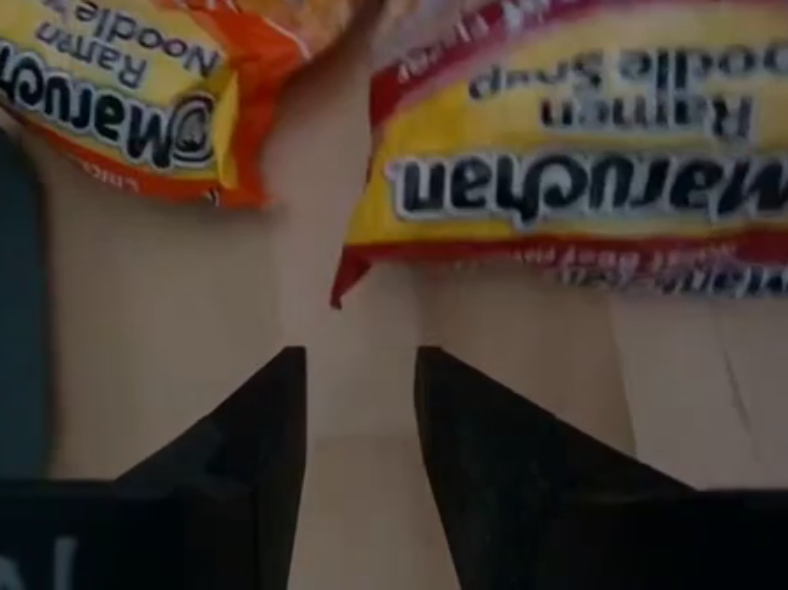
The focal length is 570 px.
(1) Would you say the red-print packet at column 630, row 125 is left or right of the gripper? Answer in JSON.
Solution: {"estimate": "right"}
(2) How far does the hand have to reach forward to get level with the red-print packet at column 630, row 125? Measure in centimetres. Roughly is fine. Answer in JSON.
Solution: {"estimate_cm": 2}
